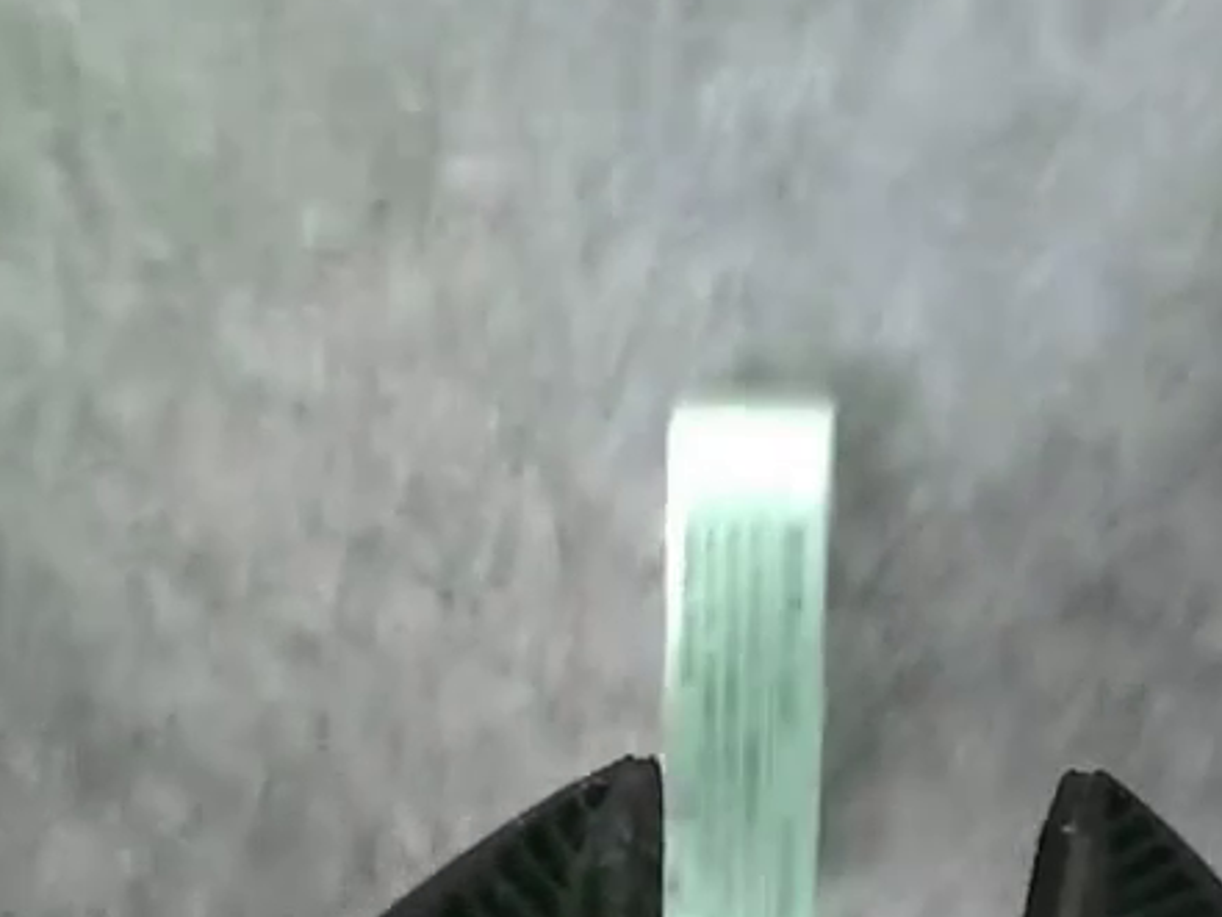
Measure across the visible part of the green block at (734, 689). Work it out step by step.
Actual size: about 1.7 cm
Edge pixels: (664, 688), (825, 691)
Size in pixels = sqrt((825 - 664)^2 + (691 - 688)^2) = 161 px
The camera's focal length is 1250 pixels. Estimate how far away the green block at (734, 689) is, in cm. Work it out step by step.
Distance from the camera = focal length * actual size / size in pixels = 1250 * 1.7 / 161 = 13.2 cm
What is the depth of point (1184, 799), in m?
0.146
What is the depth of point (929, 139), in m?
0.128
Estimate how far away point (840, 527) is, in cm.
13.7
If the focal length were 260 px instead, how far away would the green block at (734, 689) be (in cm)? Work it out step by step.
Distance from the camera = focal length * actual size / size in pixels = 260 * 1.7 / 161 = 2.7 cm
